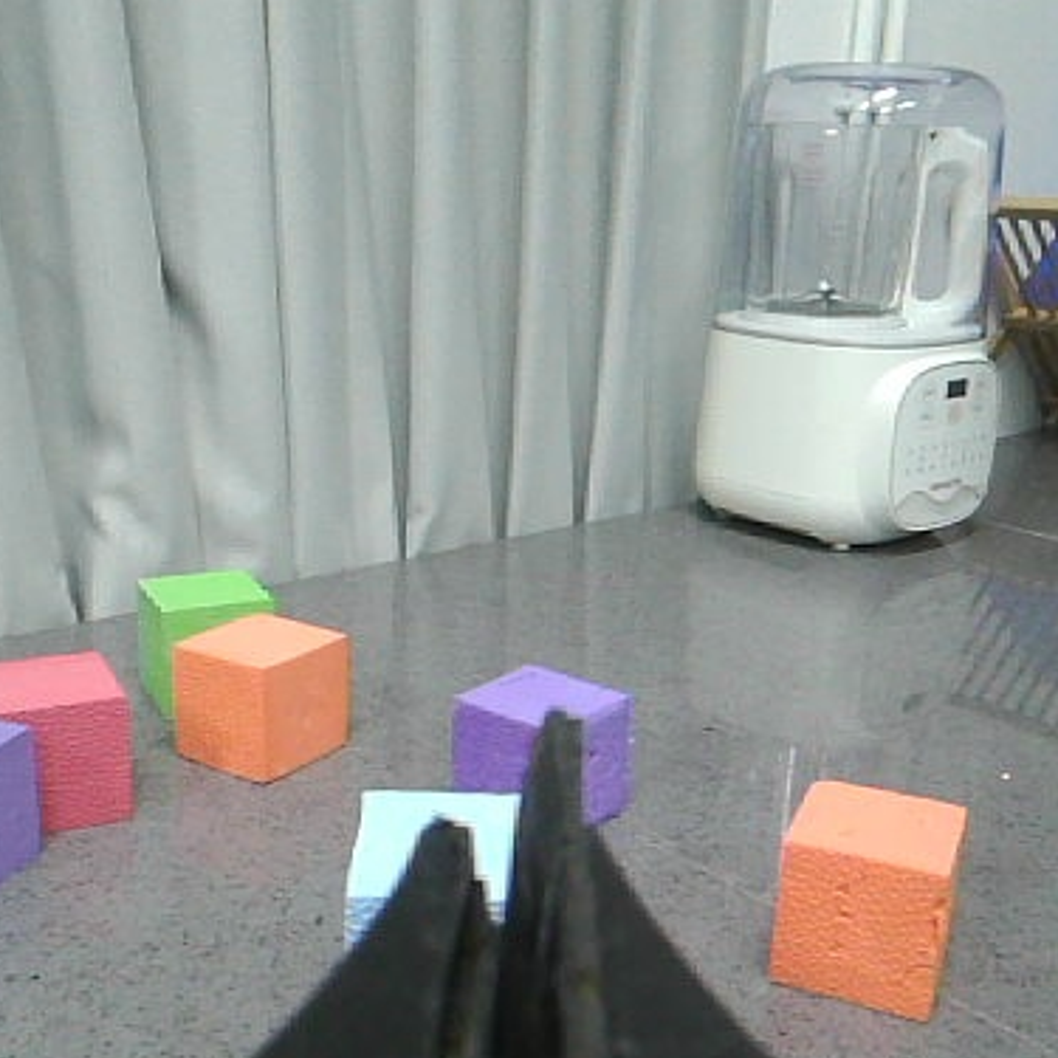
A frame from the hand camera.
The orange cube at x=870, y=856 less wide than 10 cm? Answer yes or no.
yes
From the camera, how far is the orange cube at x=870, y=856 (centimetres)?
49.7 cm
